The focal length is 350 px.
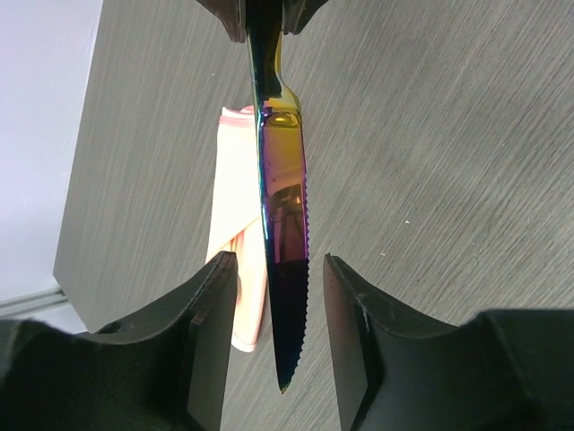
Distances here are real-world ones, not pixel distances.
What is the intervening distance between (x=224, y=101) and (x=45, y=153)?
378 mm

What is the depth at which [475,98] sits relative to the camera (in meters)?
0.24

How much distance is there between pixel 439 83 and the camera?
0.837 feet

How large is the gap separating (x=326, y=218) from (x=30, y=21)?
1.555 feet

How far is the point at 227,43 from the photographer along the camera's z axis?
370 millimetres

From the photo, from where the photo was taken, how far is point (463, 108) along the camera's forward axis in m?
0.25

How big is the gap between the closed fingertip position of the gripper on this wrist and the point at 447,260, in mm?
170

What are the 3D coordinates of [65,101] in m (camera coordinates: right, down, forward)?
(-0.348, -0.182, 0.544)

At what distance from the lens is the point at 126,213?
1.707 ft

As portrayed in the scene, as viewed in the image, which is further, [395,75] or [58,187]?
[58,187]

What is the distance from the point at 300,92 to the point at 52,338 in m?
0.32

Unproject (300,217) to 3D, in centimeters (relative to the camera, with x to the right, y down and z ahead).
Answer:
(0.5, 0.0, 13.1)

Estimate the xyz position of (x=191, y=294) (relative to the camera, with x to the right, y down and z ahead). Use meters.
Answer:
(-0.027, 0.021, 0.098)

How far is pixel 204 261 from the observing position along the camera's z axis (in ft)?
1.40

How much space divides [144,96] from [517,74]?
42.0cm

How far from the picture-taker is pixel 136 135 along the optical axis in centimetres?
48.5

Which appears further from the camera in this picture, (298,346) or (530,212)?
(530,212)

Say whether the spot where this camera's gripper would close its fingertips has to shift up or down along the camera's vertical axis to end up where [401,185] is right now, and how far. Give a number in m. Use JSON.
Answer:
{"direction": "up", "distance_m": 0.044}

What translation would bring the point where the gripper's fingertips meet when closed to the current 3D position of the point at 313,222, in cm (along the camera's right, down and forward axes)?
(2.7, -1.4, 18.2)

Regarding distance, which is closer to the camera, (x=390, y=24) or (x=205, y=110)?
(x=390, y=24)

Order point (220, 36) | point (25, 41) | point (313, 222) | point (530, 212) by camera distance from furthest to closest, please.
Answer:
point (25, 41) > point (220, 36) > point (313, 222) > point (530, 212)

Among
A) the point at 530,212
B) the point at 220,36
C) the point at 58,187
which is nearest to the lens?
the point at 530,212

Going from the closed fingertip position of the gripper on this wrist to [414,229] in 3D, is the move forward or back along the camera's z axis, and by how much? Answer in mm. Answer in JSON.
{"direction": "forward", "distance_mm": 127}

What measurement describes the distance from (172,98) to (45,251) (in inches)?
18.18

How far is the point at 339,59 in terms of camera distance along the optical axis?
299 mm

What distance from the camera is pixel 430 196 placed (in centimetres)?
26.7

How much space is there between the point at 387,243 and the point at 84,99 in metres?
0.53
